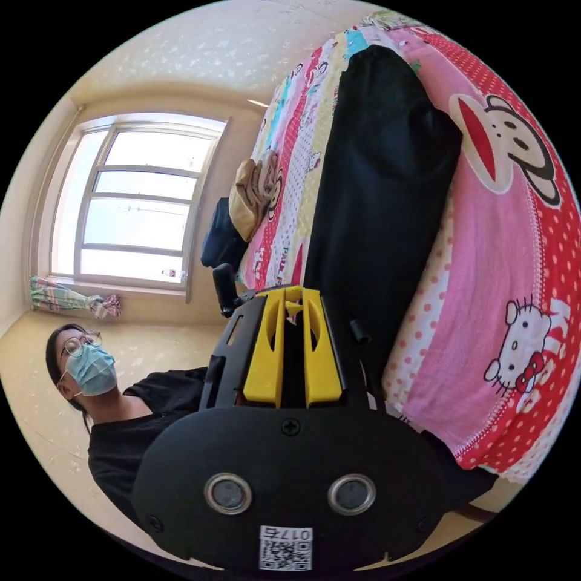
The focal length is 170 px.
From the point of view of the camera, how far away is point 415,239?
0.143 metres

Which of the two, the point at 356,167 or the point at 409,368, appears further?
the point at 356,167

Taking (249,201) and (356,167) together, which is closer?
(356,167)

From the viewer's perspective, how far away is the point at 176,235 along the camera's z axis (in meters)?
1.356

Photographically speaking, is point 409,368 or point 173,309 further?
point 173,309

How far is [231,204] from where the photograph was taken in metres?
0.611

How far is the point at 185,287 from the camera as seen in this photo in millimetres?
1406

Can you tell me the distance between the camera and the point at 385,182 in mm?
162

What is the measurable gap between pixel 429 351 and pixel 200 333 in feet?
5.377

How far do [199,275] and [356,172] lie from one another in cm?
152.3

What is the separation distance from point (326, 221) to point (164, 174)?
1.828m

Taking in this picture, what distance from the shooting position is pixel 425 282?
0.140 m

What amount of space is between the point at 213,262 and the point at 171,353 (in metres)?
0.828

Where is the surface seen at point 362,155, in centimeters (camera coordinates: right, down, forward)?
(11.1, -21.0, 18.7)

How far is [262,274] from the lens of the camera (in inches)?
19.29

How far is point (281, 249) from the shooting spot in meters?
0.405

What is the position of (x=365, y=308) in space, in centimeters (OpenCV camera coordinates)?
(9.5, 1.5, 19.7)

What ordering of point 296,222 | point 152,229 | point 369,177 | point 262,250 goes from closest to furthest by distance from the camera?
point 369,177 < point 296,222 < point 262,250 < point 152,229

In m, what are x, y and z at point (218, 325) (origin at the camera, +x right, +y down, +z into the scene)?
(-0.733, 0.303, 1.677)

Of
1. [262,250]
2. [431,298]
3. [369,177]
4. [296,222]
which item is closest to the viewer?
[431,298]

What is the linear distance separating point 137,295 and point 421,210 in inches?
71.38

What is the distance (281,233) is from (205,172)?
1.401 metres

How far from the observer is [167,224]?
4.221 ft
